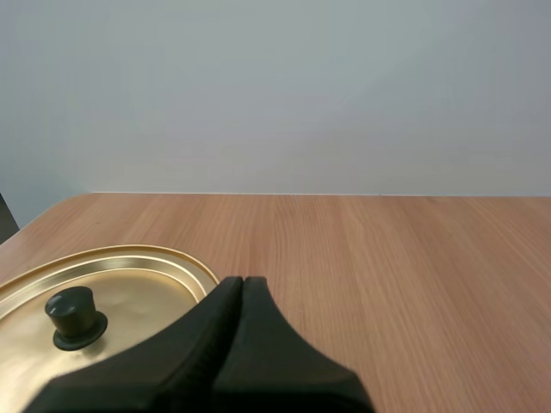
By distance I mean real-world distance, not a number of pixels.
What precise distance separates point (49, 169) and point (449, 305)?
56.3cm

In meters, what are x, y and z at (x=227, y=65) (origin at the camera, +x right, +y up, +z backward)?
(-0.067, 0.174, -0.414)

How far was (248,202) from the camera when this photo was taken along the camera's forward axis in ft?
1.59

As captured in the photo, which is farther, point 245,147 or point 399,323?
point 245,147

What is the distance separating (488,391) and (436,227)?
0.714 feet

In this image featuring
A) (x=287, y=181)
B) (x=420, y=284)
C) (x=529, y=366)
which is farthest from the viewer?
(x=287, y=181)

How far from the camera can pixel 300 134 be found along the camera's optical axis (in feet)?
1.50

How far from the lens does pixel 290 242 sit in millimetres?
397

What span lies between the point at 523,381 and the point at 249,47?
0.42 metres

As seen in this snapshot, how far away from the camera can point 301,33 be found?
1.291 ft

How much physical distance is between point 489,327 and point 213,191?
381 millimetres

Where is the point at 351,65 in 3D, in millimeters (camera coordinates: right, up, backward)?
(86, 173, -411)

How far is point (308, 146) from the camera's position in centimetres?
46.7

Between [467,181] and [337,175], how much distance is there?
191mm

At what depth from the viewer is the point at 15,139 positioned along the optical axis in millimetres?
479

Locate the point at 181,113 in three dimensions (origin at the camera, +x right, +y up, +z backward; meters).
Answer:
(-0.135, 0.125, -0.448)

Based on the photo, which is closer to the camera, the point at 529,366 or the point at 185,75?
the point at 529,366

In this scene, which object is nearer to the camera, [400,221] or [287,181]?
[400,221]

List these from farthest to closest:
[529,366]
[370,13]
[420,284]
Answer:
[370,13]
[420,284]
[529,366]

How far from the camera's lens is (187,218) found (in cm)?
44.8

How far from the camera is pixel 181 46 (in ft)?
1.33

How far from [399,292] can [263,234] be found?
0.557ft

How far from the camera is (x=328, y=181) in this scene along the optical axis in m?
0.49
